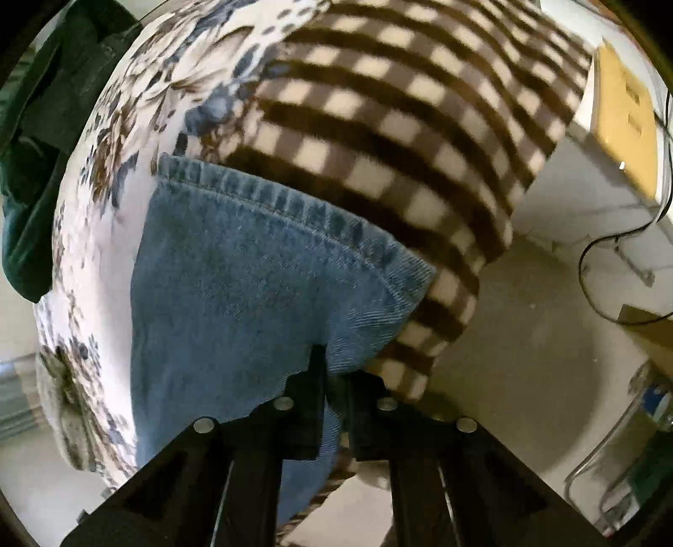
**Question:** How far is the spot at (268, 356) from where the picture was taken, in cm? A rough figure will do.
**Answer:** 12 centimetres.

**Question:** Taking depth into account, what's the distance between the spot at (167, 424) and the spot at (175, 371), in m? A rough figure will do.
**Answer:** 0.06 metres.

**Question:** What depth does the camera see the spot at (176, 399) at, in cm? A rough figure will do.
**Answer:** 15 centimetres.

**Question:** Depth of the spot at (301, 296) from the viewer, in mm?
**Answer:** 113 millimetres.

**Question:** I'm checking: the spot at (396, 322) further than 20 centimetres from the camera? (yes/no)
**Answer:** No.

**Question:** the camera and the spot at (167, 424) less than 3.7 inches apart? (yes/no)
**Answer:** No.

